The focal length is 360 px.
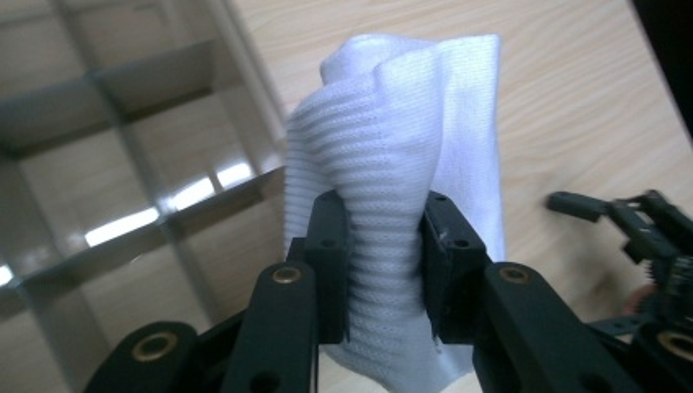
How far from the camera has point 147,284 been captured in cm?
20.2

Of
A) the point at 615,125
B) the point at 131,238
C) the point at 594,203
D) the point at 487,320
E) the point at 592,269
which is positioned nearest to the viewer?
the point at 487,320

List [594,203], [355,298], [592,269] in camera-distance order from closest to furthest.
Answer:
[355,298], [594,203], [592,269]

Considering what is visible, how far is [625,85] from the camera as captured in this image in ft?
1.15

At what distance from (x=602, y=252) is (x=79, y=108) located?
40.0cm

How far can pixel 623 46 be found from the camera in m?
0.36

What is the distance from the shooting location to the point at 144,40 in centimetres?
21.5

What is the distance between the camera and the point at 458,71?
0.11 metres

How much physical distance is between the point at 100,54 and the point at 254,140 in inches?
4.08

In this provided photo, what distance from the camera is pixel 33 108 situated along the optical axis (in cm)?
16.4

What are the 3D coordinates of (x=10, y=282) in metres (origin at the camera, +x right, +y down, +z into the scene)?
(-0.137, 0.035, 0.144)

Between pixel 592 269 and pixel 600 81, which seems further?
pixel 600 81

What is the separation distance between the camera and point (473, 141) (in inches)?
4.35

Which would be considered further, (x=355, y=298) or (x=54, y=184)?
(x=54, y=184)

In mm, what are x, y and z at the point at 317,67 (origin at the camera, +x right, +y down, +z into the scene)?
(-20, -90, 247)

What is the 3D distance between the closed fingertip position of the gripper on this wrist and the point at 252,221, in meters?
0.13

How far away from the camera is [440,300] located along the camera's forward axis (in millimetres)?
79

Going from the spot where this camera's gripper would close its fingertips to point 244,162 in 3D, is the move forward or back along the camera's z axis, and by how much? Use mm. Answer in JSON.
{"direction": "forward", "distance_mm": 113}

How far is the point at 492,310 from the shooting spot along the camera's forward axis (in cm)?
6.6

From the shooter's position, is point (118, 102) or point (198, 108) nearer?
point (118, 102)

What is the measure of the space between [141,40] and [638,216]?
35.8 centimetres

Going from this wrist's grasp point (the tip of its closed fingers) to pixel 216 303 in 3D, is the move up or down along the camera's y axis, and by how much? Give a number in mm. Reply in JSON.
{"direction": "down", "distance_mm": 56}

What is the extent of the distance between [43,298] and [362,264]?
0.15 metres

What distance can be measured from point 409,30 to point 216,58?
0.504ft

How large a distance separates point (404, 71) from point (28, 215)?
0.652 feet

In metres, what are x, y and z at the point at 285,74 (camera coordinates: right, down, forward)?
(-0.041, -0.082, 0.239)

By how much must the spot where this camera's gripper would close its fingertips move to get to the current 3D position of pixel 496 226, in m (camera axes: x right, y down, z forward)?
(0.039, 0.002, 0.002)
